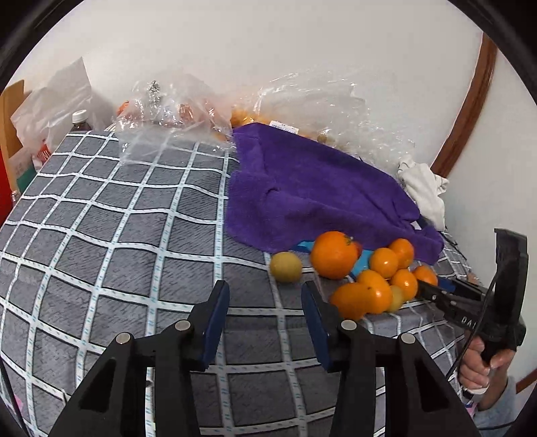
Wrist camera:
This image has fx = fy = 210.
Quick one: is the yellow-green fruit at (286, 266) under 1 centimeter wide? Nope.
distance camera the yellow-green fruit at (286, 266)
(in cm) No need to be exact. Approximately 15 centimeters.
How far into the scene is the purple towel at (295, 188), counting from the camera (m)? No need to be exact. Approximately 0.26 meters.
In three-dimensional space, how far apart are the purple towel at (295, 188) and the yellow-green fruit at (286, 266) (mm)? Approximately 138 millimeters.
